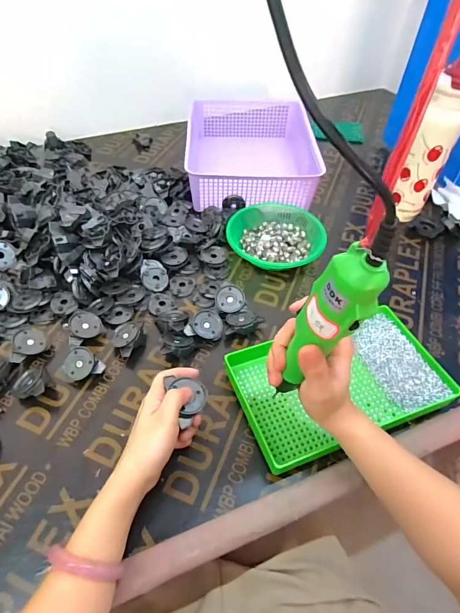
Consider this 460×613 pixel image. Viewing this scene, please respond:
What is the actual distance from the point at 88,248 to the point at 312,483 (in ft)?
1.499

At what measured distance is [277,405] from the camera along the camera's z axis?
432mm

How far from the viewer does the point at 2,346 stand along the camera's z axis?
1.613 feet

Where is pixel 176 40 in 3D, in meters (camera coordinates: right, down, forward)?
(-0.148, -0.728, 1.027)

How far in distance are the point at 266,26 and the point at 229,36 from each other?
0.103 metres

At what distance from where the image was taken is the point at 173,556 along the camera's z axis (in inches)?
13.09

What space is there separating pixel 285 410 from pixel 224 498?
12.1 cm

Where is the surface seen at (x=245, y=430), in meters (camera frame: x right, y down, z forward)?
(0.018, 0.149, 0.424)

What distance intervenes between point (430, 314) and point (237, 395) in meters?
0.328

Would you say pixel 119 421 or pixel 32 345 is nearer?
pixel 119 421

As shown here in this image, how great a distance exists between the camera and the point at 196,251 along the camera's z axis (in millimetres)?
613

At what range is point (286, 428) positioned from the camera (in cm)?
41.5

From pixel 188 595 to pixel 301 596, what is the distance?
5.83 inches

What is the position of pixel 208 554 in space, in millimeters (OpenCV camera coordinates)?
(-21, 242, 338)

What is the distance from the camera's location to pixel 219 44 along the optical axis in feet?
3.402

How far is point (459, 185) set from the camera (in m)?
0.747

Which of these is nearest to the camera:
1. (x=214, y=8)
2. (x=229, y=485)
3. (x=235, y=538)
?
(x=235, y=538)

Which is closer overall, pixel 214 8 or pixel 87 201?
pixel 87 201

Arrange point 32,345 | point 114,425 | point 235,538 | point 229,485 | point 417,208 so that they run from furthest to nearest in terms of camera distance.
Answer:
1. point 417,208
2. point 32,345
3. point 114,425
4. point 229,485
5. point 235,538

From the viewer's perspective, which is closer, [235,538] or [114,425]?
[235,538]

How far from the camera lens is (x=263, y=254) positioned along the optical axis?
2.025 ft

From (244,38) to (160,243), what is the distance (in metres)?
0.774

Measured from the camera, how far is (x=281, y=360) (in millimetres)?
336
